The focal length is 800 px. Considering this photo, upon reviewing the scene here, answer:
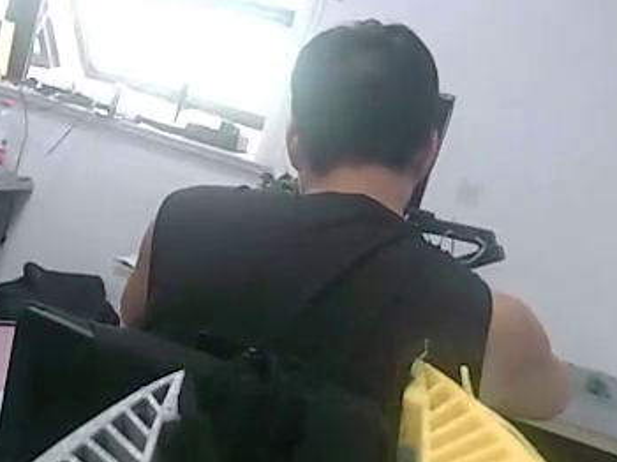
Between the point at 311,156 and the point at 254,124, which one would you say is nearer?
the point at 311,156

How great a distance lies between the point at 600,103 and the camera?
2.20 meters

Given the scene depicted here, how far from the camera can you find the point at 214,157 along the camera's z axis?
2603 mm

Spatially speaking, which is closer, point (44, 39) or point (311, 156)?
point (311, 156)

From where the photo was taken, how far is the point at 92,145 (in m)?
2.71

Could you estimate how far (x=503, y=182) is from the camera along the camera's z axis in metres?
2.27

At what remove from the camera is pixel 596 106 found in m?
2.20

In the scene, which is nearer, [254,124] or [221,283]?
[221,283]

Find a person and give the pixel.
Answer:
(325,286)

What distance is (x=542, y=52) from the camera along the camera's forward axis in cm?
224.9

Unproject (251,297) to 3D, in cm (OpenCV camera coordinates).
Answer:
(-5.2, 6.0, 72.3)

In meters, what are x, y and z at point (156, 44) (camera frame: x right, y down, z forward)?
(-0.509, -0.620, 2.653)

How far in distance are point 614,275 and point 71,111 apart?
1795 mm

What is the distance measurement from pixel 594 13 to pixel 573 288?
29.43 inches

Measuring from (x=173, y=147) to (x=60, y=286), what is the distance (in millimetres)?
588

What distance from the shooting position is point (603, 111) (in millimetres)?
2199

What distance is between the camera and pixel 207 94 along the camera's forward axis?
8.630ft

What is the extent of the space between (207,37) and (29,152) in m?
0.75
